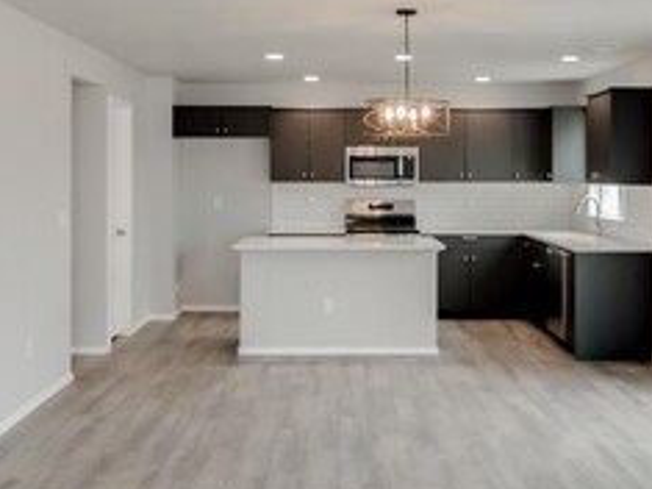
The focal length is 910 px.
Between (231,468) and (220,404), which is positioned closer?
(231,468)

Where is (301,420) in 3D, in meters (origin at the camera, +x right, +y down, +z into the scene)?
(-0.14, 1.04, 5.52)

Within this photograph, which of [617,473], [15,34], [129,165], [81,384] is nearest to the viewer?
[617,473]

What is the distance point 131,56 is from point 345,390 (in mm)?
3279

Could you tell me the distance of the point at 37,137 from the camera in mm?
5724

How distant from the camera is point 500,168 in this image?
942 centimetres

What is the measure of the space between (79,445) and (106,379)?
160 cm

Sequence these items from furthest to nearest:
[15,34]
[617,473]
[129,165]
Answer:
[129,165]
[15,34]
[617,473]

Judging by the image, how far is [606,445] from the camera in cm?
496

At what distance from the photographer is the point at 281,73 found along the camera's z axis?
8.53m

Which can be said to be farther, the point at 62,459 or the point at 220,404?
the point at 220,404

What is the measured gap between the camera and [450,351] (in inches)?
298

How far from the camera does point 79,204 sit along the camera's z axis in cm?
734

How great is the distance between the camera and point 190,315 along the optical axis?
30.7 ft

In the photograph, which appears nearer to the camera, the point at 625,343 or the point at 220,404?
the point at 220,404

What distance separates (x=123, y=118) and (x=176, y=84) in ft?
3.52

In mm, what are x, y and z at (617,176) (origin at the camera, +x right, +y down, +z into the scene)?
(2313, -546, 7167)

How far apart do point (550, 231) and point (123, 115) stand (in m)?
4.44

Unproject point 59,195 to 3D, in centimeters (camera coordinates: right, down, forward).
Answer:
(-178, -34, 618)

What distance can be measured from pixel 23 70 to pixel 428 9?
2439 millimetres

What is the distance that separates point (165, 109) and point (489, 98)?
3377 mm

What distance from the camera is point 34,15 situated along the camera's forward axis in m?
5.46

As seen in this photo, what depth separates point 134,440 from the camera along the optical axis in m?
5.12
